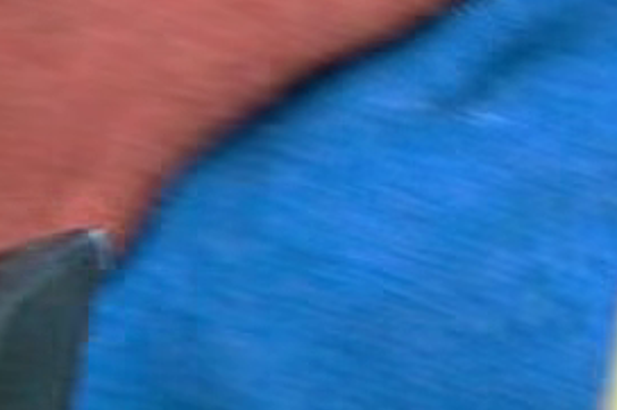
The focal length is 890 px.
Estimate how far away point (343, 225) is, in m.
0.135
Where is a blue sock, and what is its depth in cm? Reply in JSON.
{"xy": [355, 331], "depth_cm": 12.7}
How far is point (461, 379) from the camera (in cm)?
12.5
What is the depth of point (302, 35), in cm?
14.8
